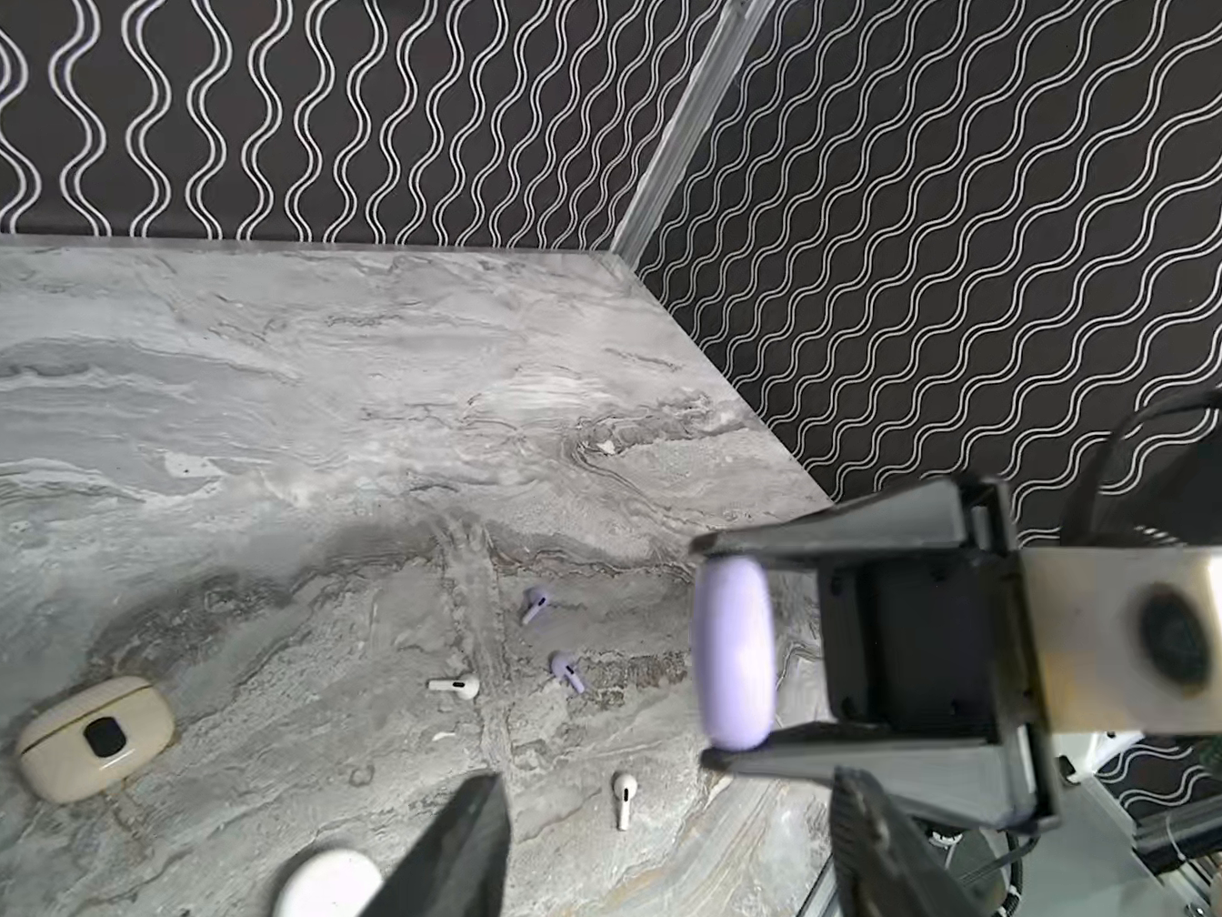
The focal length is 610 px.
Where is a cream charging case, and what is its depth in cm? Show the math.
Pixel: (91, 739)
Opposite edges: (72, 696), (117, 780)
Span in pixels = √((117 - 72)² + (780 - 696)²) = 95 px
True span ≈ 4.5 cm
Depth = focal length · true span / span in pixels = 610 · 4.5 / 95 = 28.9 cm
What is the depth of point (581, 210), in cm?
90.4
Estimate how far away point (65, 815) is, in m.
0.291
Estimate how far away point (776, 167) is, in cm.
84.4
